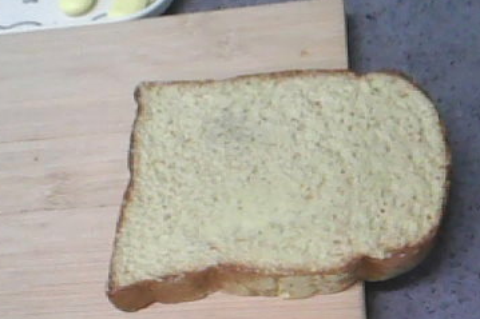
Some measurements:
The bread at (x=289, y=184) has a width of 14 centimetres.
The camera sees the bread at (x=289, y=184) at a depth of 28 centimetres.
